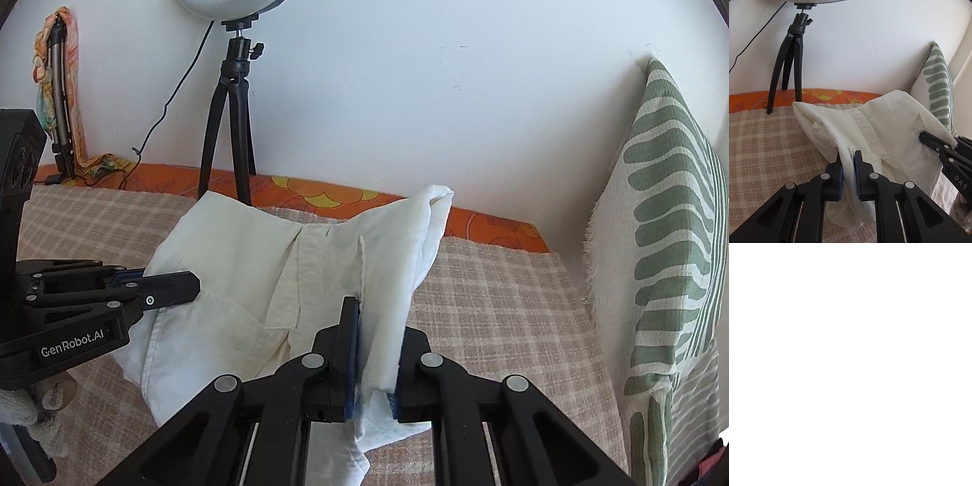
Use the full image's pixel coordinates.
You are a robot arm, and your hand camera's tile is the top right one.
**Question:** From the camera's point of view, is the point at [902, 134] more than 80 mm away? True or false?
**Answer:** True

**Question:** Which sits further from the lens, the point at [838, 70] or the point at [921, 68]?
**Answer:** The point at [921, 68]

**Question:** Could you figure out which of the point at [855, 60] and the point at [900, 160] is farther away?
**Answer:** The point at [855, 60]

**Question:** I need to know: is the point at [832, 199] over 50 mm from the camera? True or false?
**Answer:** True

